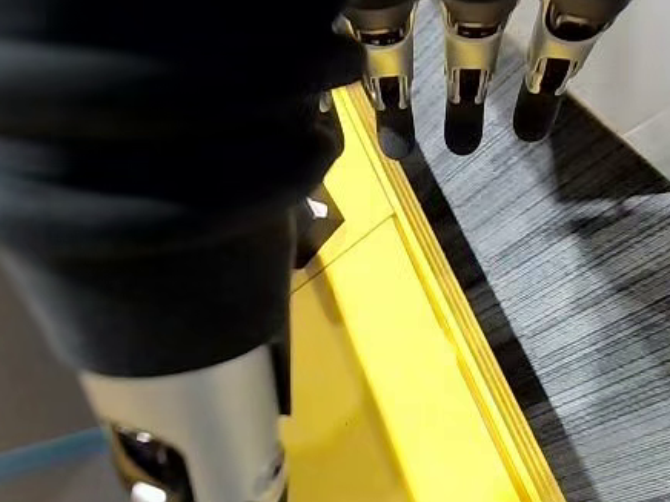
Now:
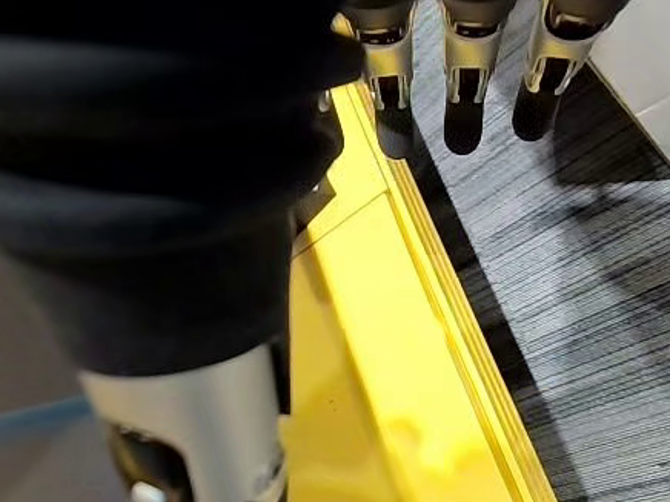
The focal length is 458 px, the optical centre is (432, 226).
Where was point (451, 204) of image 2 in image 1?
[456, 225]
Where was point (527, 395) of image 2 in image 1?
[541, 411]
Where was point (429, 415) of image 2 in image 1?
[443, 434]
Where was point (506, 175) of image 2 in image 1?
[509, 194]
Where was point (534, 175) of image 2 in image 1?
[536, 193]
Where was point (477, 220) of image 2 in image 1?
[483, 239]
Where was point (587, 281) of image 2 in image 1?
[595, 295]
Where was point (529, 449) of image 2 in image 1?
[543, 465]
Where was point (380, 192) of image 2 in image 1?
[387, 216]
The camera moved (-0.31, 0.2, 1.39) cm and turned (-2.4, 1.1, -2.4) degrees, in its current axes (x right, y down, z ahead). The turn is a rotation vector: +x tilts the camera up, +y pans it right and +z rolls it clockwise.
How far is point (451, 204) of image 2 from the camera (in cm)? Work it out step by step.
Same point in image 1: (456, 225)
Lens distortion: small
With the camera's turn undone = (456, 225) rotated by (2.4, -1.1, 2.4) degrees = (448, 207)
Disparity in x = 448 - 451 = -3 px, too small to triangulate
Estimated depth ≈ 68.8 cm
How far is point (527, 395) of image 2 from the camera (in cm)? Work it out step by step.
Same point in image 1: (541, 411)
Lens distortion: small
With the camera's turn undone = (541, 411) rotated by (2.4, -1.1, 2.4) degrees = (523, 392)
Disparity in x = 523 - 527 = -4 px, too small to triangulate
Estimated depth ≈ 63.0 cm
